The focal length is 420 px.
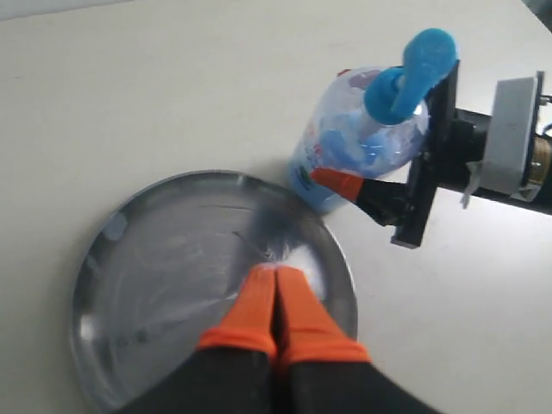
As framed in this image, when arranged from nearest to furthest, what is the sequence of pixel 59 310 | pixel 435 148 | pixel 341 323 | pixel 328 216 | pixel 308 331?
pixel 308 331, pixel 435 148, pixel 59 310, pixel 341 323, pixel 328 216

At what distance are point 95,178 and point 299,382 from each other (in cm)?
39.7

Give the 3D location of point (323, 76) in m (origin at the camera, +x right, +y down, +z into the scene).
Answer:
(0.066, -0.151, 0.576)

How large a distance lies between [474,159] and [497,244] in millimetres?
273

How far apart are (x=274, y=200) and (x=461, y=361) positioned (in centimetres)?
25.4

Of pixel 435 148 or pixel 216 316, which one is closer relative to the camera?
pixel 435 148

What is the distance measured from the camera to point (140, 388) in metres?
0.346

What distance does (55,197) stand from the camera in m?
0.400

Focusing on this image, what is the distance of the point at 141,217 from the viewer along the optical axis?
1.317 ft

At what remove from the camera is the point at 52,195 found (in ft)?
1.313

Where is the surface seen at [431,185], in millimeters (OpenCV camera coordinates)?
(117, -2, 316)

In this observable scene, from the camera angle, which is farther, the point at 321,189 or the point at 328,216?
the point at 328,216

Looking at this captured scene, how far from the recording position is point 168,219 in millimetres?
413

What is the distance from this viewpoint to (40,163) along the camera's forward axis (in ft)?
1.347

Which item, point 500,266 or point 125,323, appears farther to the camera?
point 500,266

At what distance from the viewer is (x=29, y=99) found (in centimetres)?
43.8

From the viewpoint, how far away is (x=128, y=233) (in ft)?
1.286

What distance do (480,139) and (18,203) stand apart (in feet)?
1.281

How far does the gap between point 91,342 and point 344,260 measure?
0.802ft

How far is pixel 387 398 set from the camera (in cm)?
6.3

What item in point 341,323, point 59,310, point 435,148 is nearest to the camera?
point 435,148

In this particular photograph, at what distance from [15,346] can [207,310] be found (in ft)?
0.499

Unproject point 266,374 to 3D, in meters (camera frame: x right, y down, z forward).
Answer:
(-0.001, 0.030, 0.070)
